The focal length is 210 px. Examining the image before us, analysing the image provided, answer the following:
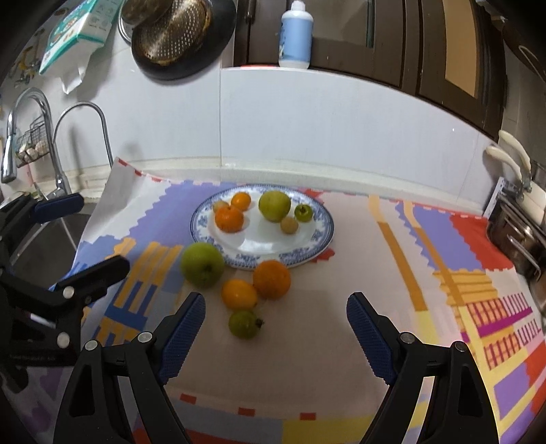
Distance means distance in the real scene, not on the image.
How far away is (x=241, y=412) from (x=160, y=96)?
513mm

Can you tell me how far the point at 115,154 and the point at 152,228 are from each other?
304 millimetres

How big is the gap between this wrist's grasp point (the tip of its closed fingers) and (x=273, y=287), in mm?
75

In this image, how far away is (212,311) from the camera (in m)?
0.201

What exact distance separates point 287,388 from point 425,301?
20.6 centimetres

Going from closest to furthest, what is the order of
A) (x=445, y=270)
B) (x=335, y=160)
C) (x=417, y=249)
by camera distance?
(x=445, y=270) → (x=417, y=249) → (x=335, y=160)

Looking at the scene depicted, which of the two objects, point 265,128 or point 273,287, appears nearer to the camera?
point 273,287

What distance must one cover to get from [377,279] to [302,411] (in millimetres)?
185

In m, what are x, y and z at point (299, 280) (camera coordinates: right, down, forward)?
(0.027, 0.054, 0.243)

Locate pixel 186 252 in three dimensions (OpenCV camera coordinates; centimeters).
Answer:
(-9.4, 1.9, 20.8)

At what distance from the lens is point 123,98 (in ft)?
1.005

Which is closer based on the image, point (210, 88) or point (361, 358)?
point (361, 358)

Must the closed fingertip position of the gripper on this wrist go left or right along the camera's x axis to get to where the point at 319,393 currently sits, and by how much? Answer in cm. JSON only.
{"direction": "right", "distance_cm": 3.6}

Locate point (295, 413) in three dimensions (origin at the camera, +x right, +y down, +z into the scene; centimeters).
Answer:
(1.6, 14.5, 12.5)

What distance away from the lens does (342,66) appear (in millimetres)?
314

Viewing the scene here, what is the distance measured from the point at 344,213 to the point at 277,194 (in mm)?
135

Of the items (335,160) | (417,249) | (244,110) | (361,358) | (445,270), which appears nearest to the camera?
(361,358)

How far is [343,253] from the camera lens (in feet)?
0.934

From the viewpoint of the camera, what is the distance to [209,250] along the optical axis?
0.211 meters

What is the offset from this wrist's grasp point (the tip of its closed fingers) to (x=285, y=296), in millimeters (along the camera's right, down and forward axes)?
(9, 31, 94)

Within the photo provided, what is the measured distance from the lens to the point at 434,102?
314mm

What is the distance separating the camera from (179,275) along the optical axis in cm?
23.5

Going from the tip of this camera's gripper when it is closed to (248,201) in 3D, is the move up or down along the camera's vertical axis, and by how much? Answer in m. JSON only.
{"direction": "up", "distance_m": 0.092}

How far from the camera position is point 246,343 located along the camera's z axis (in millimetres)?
176

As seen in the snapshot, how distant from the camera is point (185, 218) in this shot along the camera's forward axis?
0.328 m

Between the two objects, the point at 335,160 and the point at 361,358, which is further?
the point at 335,160

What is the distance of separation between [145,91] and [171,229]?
31.6 cm
